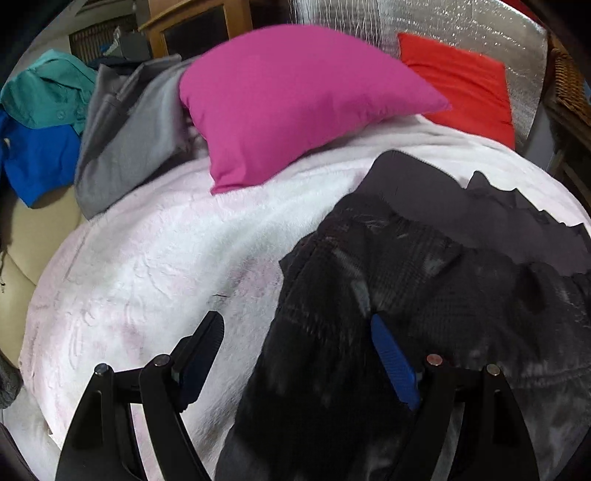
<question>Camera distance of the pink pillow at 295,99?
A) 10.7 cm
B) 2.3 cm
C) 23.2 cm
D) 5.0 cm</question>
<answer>C</answer>
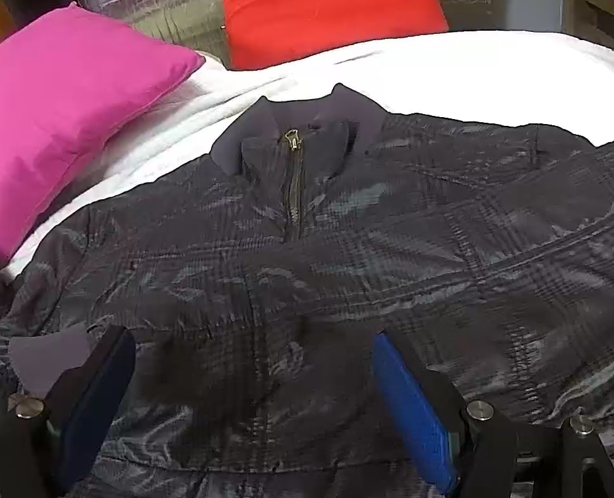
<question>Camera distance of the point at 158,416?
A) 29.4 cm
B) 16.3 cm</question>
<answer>B</answer>
